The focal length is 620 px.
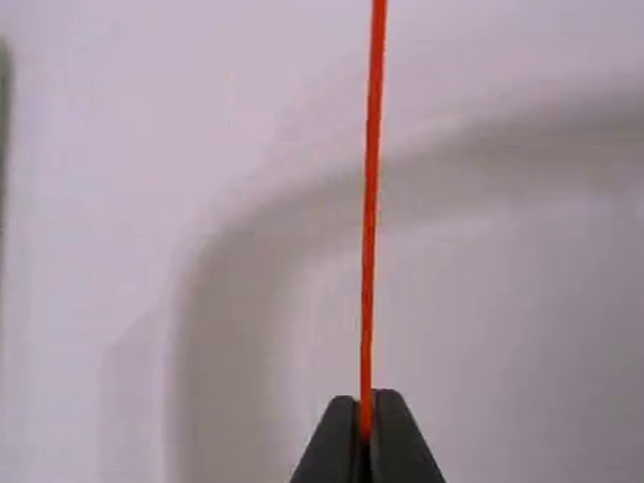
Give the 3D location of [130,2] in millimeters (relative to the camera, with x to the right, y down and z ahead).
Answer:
(-95, -119, 302)

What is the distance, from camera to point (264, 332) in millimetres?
226

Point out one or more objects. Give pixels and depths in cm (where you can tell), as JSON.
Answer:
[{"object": "bowl", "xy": [596, 338], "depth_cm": 16.9}, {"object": "cable tie", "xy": [375, 102]}]

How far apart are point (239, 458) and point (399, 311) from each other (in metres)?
0.080

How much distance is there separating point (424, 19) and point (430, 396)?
0.131 metres

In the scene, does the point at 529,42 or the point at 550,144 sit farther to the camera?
the point at 529,42

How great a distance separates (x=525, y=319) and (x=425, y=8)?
11.6 centimetres

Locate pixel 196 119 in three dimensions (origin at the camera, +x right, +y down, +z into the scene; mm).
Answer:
(-54, -53, 265)

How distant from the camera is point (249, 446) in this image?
223 mm

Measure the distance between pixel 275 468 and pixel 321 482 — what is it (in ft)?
0.517

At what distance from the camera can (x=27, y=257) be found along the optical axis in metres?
0.307

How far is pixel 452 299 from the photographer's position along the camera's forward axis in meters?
0.193

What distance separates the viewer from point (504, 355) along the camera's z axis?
182 millimetres

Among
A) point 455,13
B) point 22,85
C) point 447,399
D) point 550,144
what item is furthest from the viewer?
point 22,85

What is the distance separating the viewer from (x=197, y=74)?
269 millimetres

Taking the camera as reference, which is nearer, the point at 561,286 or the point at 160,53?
the point at 561,286

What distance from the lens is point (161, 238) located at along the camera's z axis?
26.4cm

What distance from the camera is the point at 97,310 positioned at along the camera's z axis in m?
0.276
